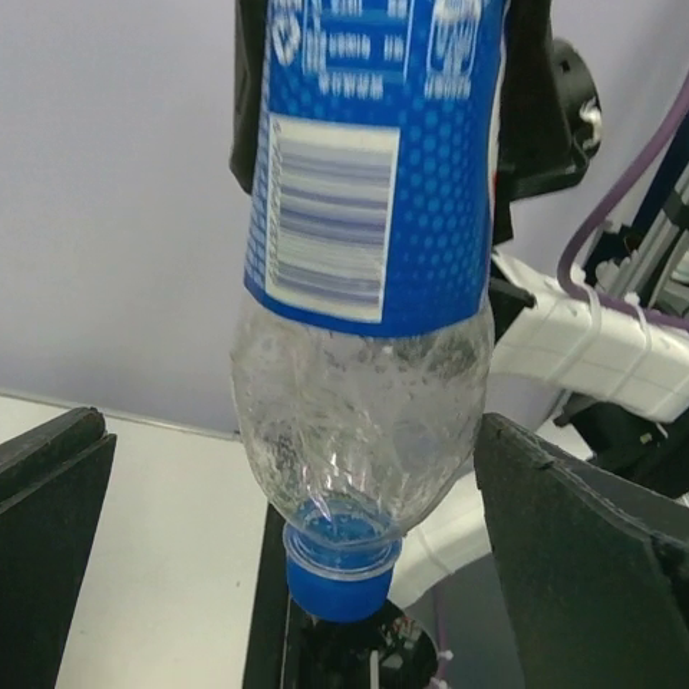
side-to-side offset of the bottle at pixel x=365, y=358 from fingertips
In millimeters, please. 16 millimeters to the right.
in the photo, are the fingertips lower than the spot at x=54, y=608 No.
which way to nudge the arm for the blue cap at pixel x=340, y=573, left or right Right.
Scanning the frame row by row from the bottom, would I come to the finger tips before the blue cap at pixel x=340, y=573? No.
